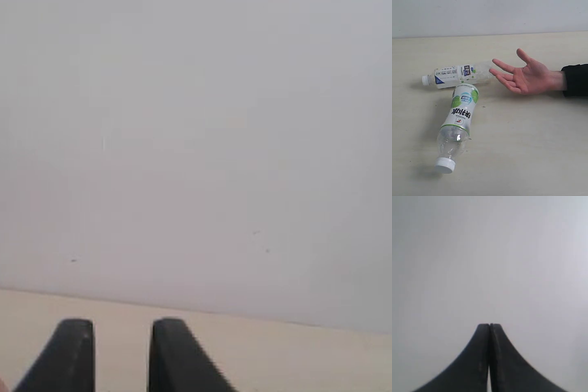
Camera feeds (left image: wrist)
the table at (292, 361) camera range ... 654 millimeters
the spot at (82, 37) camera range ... 644 millimeters
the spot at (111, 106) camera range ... 665 millimeters
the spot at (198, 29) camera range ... 642 millimeters
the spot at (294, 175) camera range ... 686 millimeters
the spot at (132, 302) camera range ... 731 millimeters
